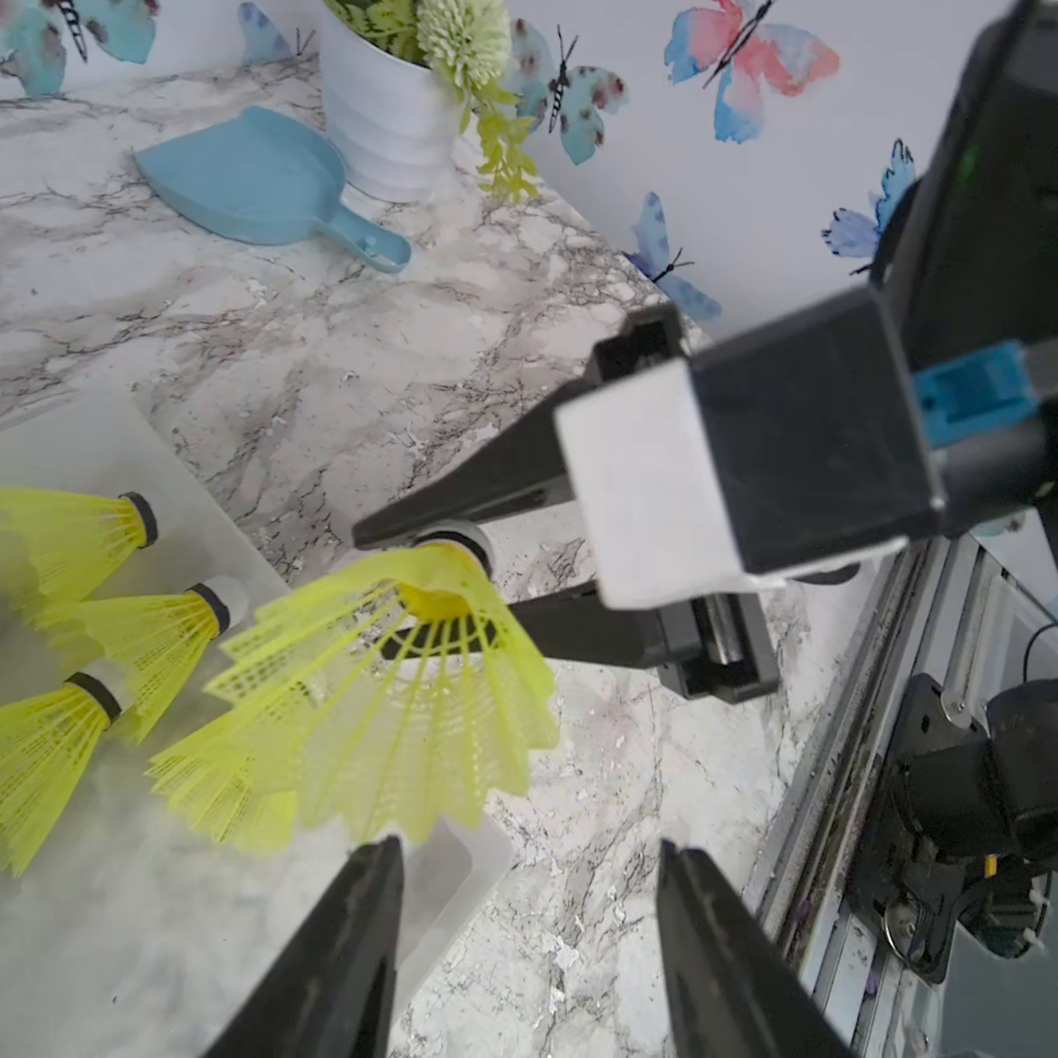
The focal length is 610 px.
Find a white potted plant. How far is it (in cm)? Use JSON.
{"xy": [417, 37], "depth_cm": 41.8}
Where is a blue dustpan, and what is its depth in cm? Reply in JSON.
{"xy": [254, 177], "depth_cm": 47.2}
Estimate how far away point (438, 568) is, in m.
0.146
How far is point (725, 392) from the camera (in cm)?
8.2
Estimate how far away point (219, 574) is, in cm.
33.1
